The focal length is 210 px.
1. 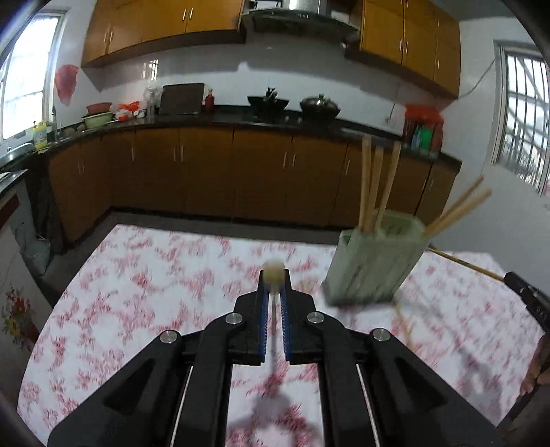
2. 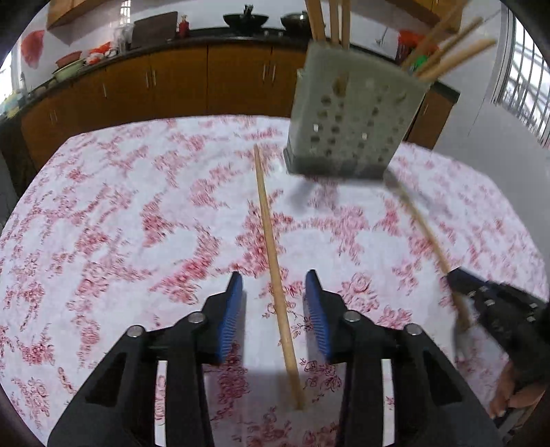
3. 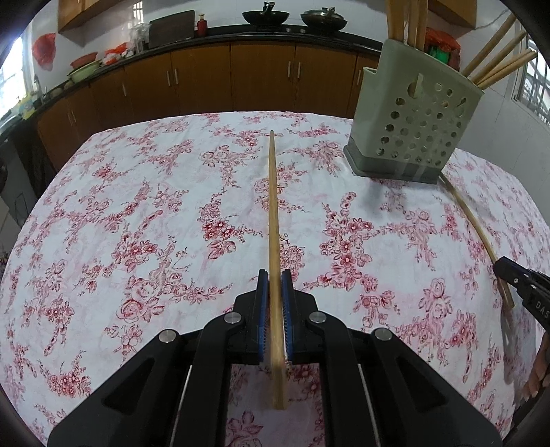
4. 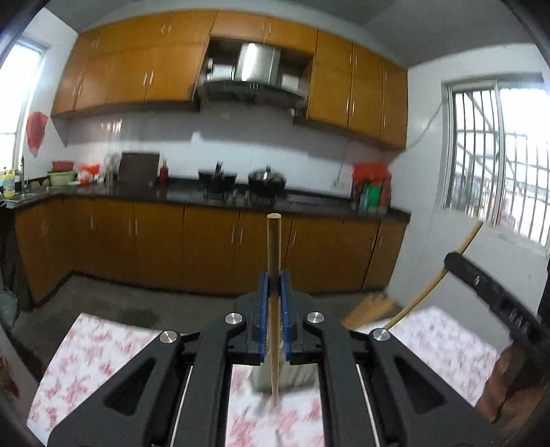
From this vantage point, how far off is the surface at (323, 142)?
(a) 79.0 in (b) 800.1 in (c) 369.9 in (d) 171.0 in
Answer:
a
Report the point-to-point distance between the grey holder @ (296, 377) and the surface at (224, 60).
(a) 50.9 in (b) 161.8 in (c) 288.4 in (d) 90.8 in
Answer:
d
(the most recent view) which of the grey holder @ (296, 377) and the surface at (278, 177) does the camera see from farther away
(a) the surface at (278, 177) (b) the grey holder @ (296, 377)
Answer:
a
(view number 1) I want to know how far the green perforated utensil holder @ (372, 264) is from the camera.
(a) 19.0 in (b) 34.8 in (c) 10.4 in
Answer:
c
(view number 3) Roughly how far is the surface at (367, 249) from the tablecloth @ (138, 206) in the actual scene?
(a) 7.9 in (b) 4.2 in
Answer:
a
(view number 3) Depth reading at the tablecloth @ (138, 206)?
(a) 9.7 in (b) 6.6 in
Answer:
b
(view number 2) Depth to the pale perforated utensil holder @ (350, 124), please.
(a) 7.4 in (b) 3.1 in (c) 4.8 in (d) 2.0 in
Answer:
a
